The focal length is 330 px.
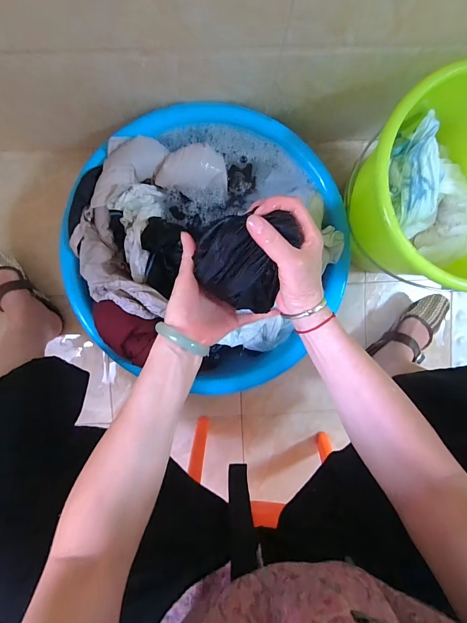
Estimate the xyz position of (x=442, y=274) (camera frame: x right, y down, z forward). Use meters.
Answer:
(0.295, -0.052, 0.455)

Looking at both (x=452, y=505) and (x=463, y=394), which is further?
(x=463, y=394)

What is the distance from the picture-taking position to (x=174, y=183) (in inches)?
21.94

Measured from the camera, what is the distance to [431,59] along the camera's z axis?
1.518 feet

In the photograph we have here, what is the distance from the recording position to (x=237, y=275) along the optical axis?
1.134 feet

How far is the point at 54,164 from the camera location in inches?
26.83

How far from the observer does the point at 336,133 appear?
2.184ft

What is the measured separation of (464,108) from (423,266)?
355mm

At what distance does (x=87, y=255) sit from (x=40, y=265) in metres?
0.29

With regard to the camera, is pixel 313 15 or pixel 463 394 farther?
pixel 463 394

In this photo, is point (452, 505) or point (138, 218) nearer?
point (452, 505)

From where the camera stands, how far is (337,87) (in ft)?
1.71

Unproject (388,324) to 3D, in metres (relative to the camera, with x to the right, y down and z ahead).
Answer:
(0.359, 0.030, 0.748)

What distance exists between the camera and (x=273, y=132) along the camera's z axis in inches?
22.65

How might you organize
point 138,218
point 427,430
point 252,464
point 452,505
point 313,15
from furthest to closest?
point 252,464 → point 138,218 → point 313,15 → point 427,430 → point 452,505

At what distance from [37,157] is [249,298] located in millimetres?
607

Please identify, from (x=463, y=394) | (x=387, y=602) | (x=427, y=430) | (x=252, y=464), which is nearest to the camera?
(x=387, y=602)

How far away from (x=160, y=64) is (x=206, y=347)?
1.297ft

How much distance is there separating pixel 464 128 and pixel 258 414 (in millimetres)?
709

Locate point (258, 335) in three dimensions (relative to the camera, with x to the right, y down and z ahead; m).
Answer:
(0.045, 0.043, 0.585)

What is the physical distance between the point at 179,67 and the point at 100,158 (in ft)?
0.63

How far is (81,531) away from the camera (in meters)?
0.28

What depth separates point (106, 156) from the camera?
1.774ft
